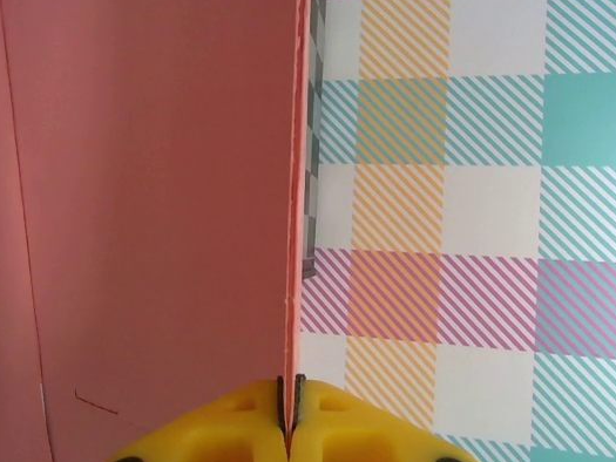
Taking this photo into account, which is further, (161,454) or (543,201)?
(543,201)

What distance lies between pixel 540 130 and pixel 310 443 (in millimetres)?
459

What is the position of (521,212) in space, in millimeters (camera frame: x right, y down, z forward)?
(202, -17, 449)

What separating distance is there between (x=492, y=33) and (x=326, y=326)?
33.3 cm

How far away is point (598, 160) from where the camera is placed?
0.440 m

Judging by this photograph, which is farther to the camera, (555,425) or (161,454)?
(555,425)

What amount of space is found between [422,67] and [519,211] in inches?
6.69

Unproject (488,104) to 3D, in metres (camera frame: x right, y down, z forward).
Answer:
(0.175, -0.122, 0.458)

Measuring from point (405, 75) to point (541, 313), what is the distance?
0.265 meters

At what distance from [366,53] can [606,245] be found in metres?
0.293

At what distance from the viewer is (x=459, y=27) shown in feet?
1.525

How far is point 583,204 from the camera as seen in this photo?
17.34 inches

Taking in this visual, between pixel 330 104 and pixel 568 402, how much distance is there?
366mm

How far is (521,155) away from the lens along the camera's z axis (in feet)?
1.479

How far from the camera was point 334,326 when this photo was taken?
0.473m

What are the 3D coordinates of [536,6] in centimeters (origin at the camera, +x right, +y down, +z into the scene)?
(21.9, -21.6, 45.4)

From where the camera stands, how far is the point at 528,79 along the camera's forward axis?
0.452 metres

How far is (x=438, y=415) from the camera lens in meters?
0.454

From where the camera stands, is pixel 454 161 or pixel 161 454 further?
pixel 454 161

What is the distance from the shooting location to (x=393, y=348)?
0.463m

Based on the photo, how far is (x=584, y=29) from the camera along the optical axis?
44.6 cm
